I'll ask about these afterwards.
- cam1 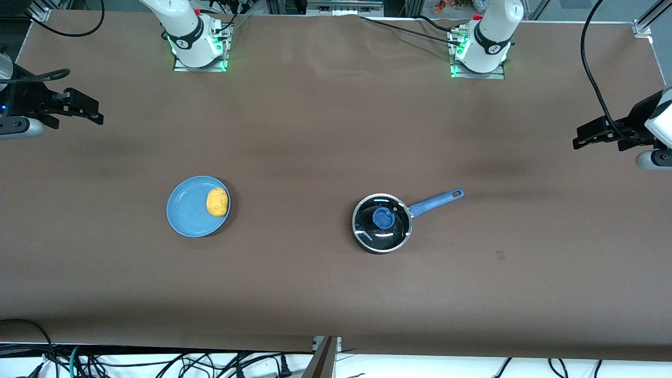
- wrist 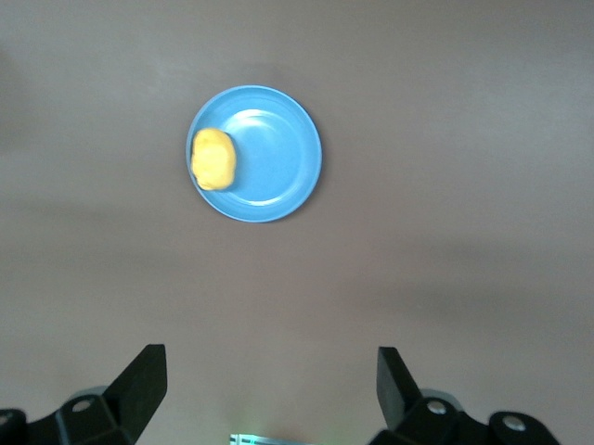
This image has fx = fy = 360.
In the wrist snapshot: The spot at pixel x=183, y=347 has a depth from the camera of 63.0 cm.
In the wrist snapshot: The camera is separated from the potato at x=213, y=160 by 51.0 cm.
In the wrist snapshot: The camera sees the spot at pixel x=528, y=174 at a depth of 53.1 cm.
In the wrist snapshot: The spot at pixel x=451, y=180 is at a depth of 54.0 cm.
